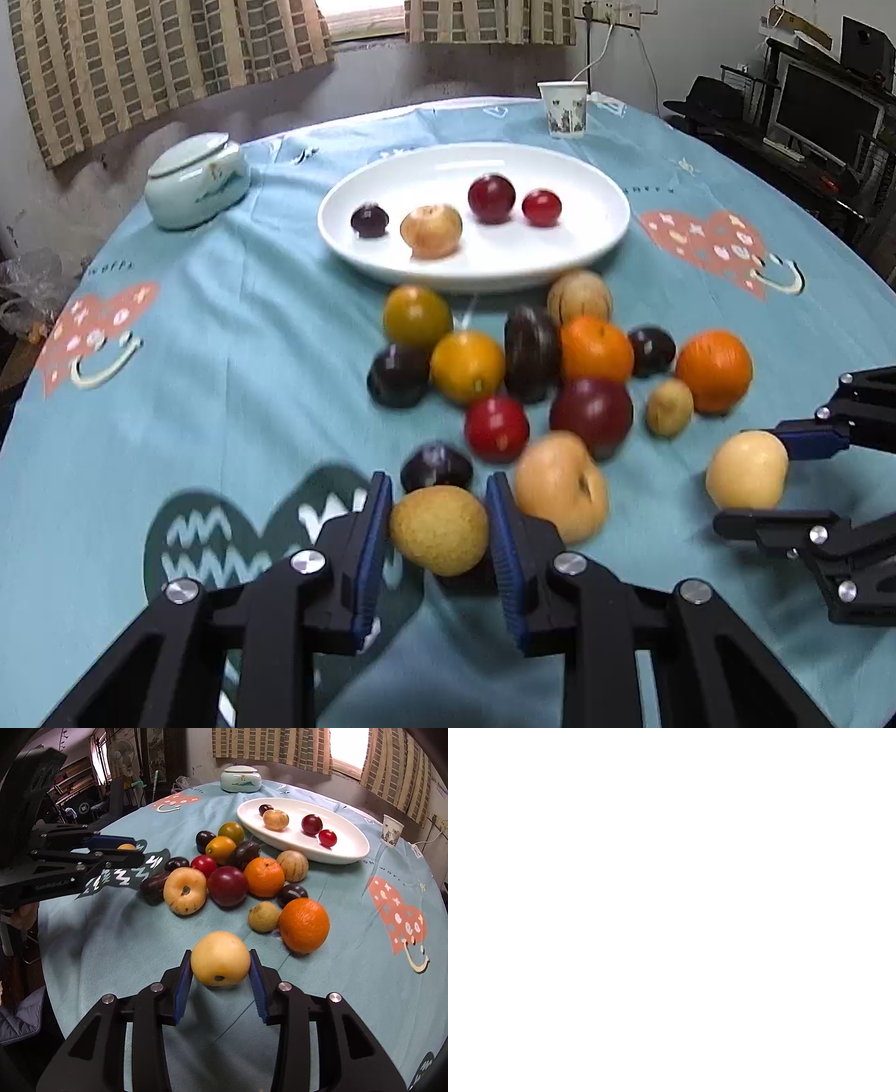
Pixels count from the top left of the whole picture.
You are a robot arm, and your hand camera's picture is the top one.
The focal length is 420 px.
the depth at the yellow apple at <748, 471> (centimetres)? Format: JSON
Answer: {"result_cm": 13.2}
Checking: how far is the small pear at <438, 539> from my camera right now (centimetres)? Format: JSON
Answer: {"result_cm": 11.8}
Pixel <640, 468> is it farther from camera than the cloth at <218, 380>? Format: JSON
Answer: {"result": false}
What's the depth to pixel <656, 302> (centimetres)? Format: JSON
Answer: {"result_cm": 27.1}
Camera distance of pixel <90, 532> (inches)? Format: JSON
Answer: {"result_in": 6.3}
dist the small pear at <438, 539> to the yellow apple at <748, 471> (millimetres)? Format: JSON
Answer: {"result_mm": 123}
